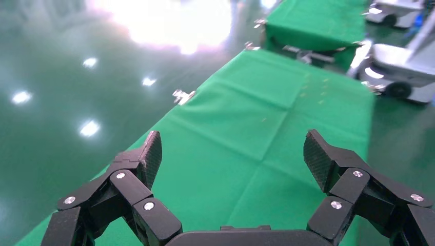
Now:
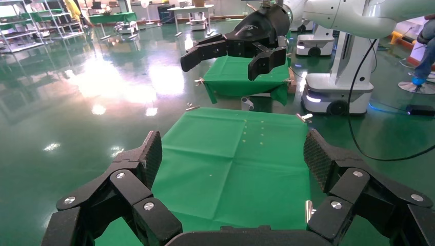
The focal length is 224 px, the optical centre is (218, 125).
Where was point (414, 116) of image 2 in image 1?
out of view
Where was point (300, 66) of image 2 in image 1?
[366, 33]
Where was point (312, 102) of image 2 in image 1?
[370, 77]
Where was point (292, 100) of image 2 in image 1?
[347, 70]
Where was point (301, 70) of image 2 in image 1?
[366, 39]
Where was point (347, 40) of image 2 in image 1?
out of view
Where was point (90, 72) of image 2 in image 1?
out of view
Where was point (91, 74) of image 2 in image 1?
out of view
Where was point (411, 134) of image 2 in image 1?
out of view
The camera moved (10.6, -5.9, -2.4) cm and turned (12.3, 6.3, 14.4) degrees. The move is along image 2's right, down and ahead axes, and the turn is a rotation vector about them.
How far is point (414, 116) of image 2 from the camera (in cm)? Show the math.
Same point in image 1: out of view, so can't triangulate
Depth: about 210.3 cm
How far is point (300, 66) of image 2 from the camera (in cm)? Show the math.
Same point in image 1: (366, 33)
Lens distortion: small
With the camera's turn undone = (366, 33) rotated by (-12.3, -6.3, -14.4) degrees = (306, 62)
Shift in x = 306 - 300 = 6 px, too small to triangulate
Depth: about 360.5 cm
